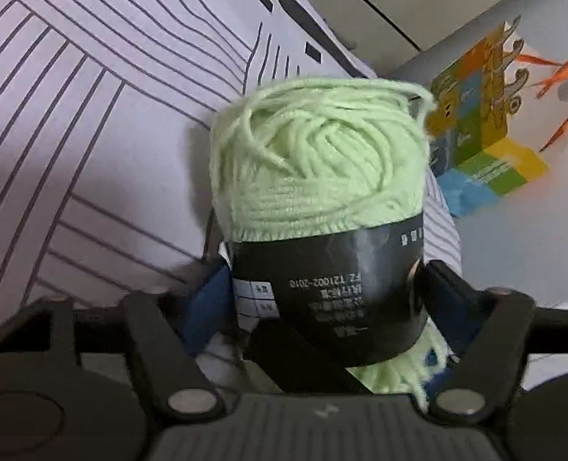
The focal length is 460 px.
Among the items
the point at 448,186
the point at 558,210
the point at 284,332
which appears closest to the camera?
the point at 284,332

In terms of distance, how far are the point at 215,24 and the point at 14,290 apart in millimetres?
173

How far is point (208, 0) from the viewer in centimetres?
23.0

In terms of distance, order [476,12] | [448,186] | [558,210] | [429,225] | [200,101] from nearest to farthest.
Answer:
[200,101] < [429,225] < [558,210] < [448,186] < [476,12]

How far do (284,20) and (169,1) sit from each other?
0.11 metres

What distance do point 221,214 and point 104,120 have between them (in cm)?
6.1

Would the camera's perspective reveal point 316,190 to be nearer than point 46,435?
No

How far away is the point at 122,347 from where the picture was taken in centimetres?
9.3

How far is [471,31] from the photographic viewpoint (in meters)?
0.86

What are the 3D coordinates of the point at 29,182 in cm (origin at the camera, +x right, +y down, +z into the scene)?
(-8.3, -1.3, 13.2)

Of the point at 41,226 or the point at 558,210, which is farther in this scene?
the point at 558,210

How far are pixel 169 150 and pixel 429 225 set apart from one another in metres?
0.21

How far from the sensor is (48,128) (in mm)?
143

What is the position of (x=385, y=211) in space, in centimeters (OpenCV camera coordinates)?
(3.0, -0.5, 13.3)

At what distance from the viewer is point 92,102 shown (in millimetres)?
159

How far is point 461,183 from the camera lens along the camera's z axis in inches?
24.62

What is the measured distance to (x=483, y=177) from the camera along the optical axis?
0.60 metres

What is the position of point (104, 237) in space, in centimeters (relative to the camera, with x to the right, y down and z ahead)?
(-6.0, 0.4, 14.6)

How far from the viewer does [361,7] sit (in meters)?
0.85

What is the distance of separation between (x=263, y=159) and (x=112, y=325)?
0.07 m

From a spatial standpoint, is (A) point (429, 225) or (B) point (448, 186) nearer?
(A) point (429, 225)

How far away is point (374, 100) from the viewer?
0.14 meters

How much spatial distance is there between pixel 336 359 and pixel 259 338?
23 mm
